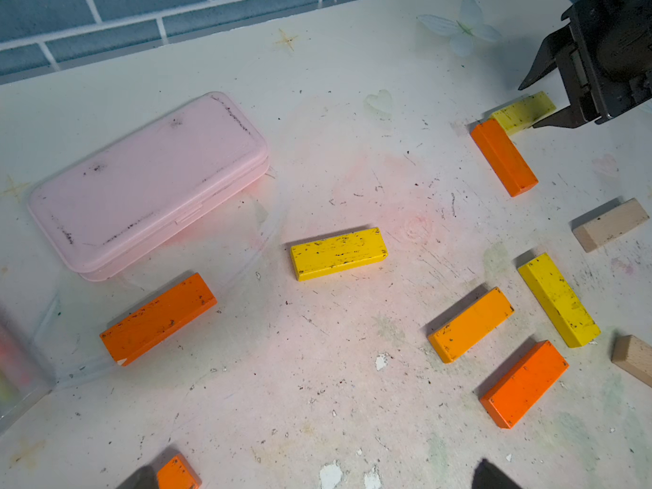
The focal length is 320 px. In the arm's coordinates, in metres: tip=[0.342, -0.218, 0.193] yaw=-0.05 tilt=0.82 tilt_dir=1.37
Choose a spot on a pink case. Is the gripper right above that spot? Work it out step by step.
Pink case: pixel (151, 180)
Going straight down, the gripper lands at: (281, 428)
Gap right in the image ≈ -0.120 m
Gap up in the image ≈ 0.189 m
Image right, in the arm's axes = (cos(yaw), sin(yaw)) = (cos(-0.05), sin(-0.05)) = (0.999, -0.050)
Image up, in the arm's axes = (-sin(yaw), cos(yaw)) = (0.050, 0.999)
Move = gap right · image right + gap up · image up = -0.120 · (0.999, -0.050) + 0.189 · (0.050, 0.999) = (-0.110, 0.195) m
New position = tip + move = (0.342, -0.218) + (-0.110, 0.195) = (0.232, -0.023) m
Distance to move = √((-0.110)² + 0.195²) = 0.224 m
Lined up (within 0.02 m)? 0.224 ≥ 0.02, so no
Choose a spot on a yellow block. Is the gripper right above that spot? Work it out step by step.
Yellow block: pixel (515, 117)
Going straight down, the gripper lands at: (281, 428)
Gap right in the image ≈ 0.263 m
Gap up in the image ≈ 0.315 m
Image right, in the arm's axes = (cos(yaw), sin(yaw)) = (cos(-0.05), sin(-0.05)) = (0.999, -0.050)
Image up, in the arm's axes = (-sin(yaw), cos(yaw)) = (0.050, 0.999)
Move = gap right · image right + gap up · image up = 0.263 · (0.999, -0.050) + 0.315 · (0.050, 0.999) = (0.278, 0.302) m
New position = tip + move = (0.342, -0.218) + (0.278, 0.302) = (0.620, 0.084) m
Distance to move = √(0.278² + 0.302²) = 0.410 m
Lined up (within 0.02 m)? 0.410 ≥ 0.02, so no
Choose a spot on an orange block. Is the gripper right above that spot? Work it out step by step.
Orange block: pixel (503, 157)
Going straight down, the gripper lands at: (281, 428)
Gap right in the image ≈ 0.236 m
Gap up in the image ≈ 0.259 m
Image right, in the arm's axes = (cos(yaw), sin(yaw)) = (cos(-0.05), sin(-0.05)) = (0.999, -0.050)
Image up, in the arm's axes = (-sin(yaw), cos(yaw)) = (0.050, 0.999)
Move = gap right · image right + gap up · image up = 0.236 · (0.999, -0.050) + 0.259 · (0.050, 0.999) = (0.249, 0.247) m
New position = tip + move = (0.342, -0.218) + (0.249, 0.247) = (0.591, 0.029) m
Distance to move = √(0.249² + 0.247²) = 0.351 m
Lined up (within 0.02 m)? 0.351 ≥ 0.02, so no
